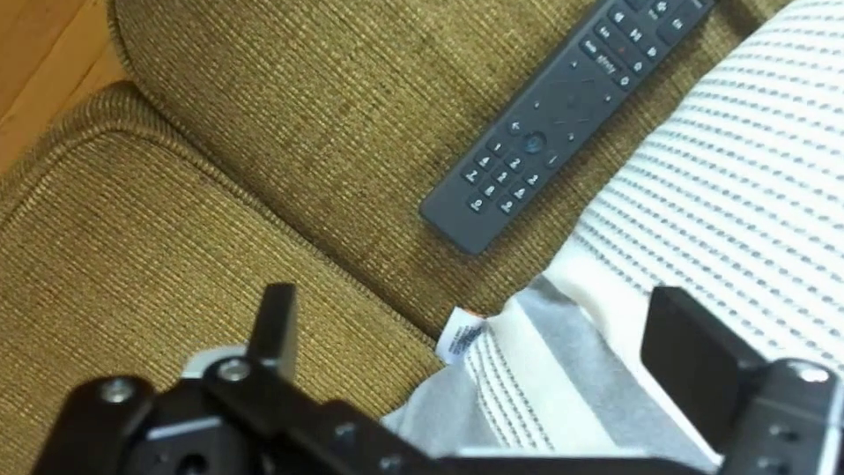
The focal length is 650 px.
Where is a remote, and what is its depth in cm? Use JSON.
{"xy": [571, 92], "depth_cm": 32.4}
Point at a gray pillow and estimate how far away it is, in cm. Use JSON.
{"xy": [791, 158], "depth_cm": 25.1}
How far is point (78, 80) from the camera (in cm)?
83.9
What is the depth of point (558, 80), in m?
0.322
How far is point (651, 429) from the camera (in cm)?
25.2
